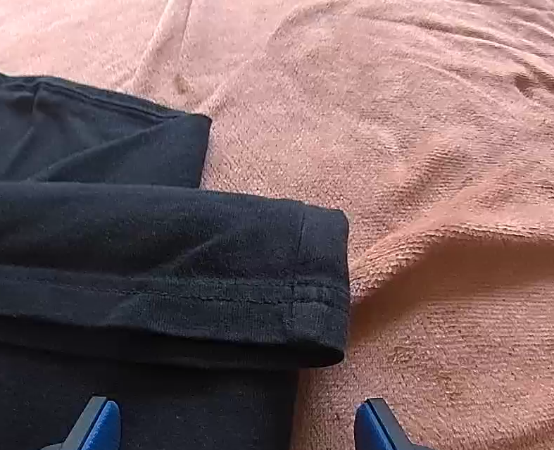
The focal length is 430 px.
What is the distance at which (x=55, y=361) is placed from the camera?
163 mm

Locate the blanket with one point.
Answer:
[452, 134]

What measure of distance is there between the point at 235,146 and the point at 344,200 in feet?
0.222

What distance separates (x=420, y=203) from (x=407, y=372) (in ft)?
0.286

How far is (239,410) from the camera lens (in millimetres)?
165

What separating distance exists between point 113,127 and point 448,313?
20.2 centimetres

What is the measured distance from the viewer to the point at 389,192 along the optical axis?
227 millimetres

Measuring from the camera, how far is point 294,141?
0.250m

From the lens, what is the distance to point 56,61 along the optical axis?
29.8 cm

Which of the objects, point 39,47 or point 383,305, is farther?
point 39,47

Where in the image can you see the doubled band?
(73, 268)

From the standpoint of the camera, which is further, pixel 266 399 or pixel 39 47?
pixel 39 47

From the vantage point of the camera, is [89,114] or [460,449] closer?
[460,449]

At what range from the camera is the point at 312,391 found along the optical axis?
6.97 inches

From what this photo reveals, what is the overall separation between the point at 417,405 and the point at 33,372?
16.1 centimetres

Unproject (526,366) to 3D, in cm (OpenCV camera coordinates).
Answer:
(11.7, 6.0, 17.9)

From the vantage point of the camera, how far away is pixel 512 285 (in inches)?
8.02

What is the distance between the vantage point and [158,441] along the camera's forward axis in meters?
0.153

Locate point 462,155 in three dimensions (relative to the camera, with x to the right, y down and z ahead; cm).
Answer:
(10.6, -4.3, 24.2)
